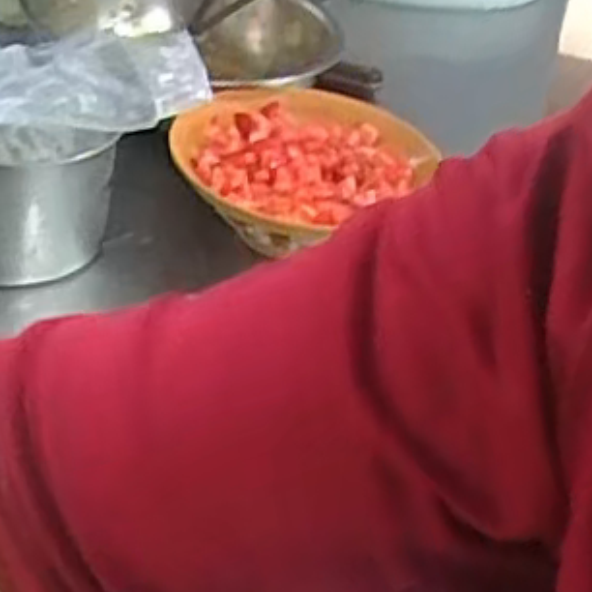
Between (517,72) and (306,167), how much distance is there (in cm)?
61.9

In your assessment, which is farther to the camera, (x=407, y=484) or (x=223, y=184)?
(x=223, y=184)

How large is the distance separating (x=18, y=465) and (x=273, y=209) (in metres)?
0.537

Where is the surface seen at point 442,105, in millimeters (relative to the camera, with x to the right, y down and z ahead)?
(170, -222, 1328)

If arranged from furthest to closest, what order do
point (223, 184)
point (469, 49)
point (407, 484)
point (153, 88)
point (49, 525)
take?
1. point (469, 49)
2. point (223, 184)
3. point (153, 88)
4. point (49, 525)
5. point (407, 484)

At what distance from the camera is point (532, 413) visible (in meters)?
0.237

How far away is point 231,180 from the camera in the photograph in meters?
0.813

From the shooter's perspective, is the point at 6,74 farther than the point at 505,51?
No

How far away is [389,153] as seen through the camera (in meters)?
0.896

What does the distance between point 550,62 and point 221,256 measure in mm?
751

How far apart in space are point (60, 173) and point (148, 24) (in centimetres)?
38.9

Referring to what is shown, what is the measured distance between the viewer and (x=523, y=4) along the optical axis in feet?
4.642

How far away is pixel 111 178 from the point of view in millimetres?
749

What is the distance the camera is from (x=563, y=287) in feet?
0.749

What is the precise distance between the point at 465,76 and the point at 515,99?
0.087 metres

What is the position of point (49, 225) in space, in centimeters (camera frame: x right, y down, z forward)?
(-16.1, -4.6, 74.5)

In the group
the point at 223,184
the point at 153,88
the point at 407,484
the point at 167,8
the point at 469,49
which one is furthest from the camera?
the point at 469,49

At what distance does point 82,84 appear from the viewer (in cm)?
62.3

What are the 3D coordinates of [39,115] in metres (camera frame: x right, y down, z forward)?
(-0.141, -0.100, 0.630)

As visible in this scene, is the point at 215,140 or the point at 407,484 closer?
the point at 407,484

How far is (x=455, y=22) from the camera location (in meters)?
1.347

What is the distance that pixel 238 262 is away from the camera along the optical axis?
866 mm

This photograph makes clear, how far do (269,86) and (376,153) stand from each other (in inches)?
4.19
